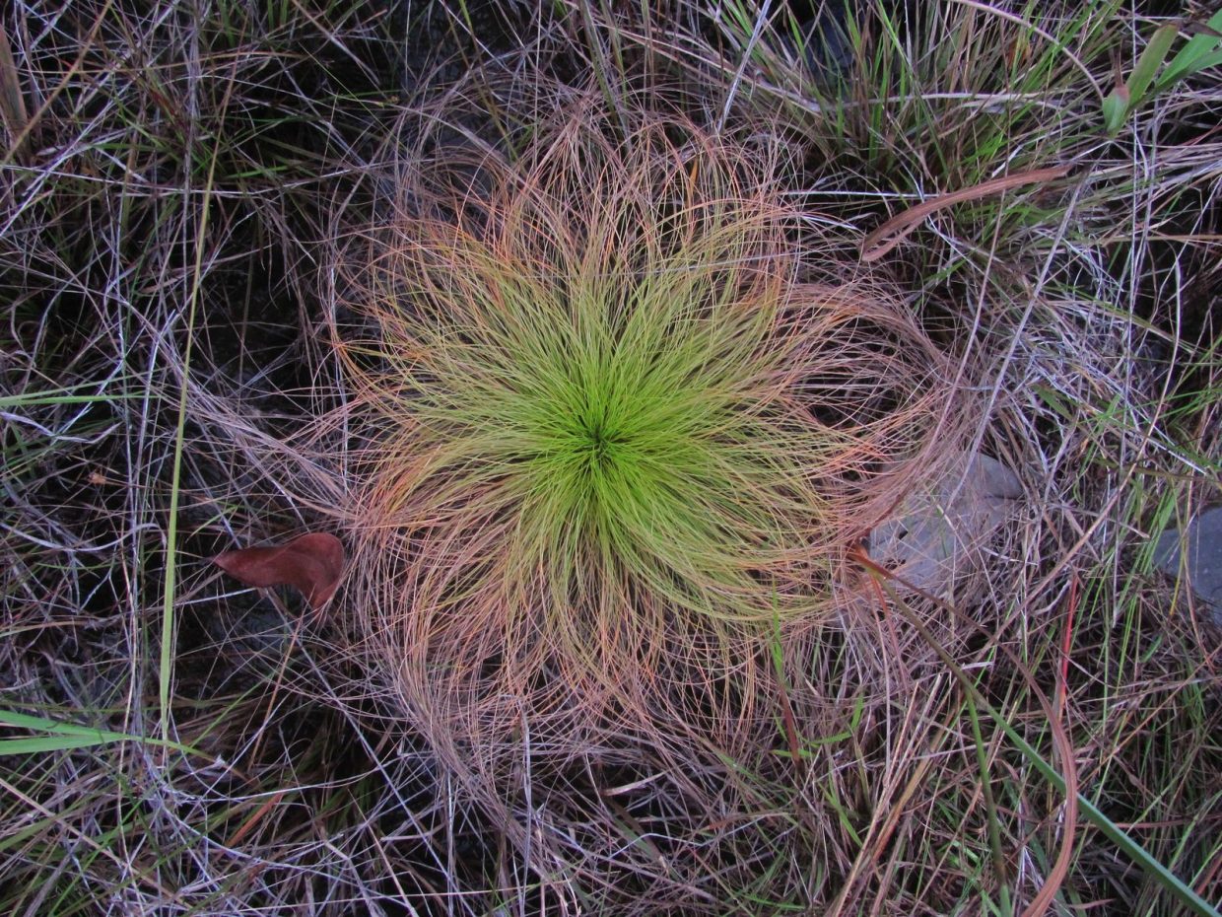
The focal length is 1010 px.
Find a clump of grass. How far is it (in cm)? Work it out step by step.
Location: (615, 426)
Opposite edges: (483, 758), (727, 142)
Span in the image = sqrt((727 - 483)^2 + (758 - 142)^2) = 663 px
Actual span: about 35.1 cm
Depth = focal length * actual span / span in the image = 1010 * 35.1 / 663 = 53.5 cm
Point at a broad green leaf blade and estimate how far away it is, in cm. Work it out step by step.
Location: (1151, 61)
Opposite edges: (1131, 100), (1171, 24)
Span in the image = sqrt((1171 - 1131)^2 + (100 - 24)^2) = 86 px
Actual span: about 4.1 cm
Depth = focal length * actual span / span in the image = 1010 * 4.1 / 86 = 48.2 cm
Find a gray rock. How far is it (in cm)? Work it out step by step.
Location: (947, 525)
Opposite edges: (892, 571), (1009, 469)
Span in the image = sqrt((1009 - 892)^2 + (571 - 469)^2) = 155 px
Actual span: about 8.5 cm
Depth = focal length * actual span / span in the image = 1010 * 8.5 / 155 = 55.4 cm
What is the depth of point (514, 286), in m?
0.54
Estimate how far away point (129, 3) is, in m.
0.55
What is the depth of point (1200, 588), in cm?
56.9
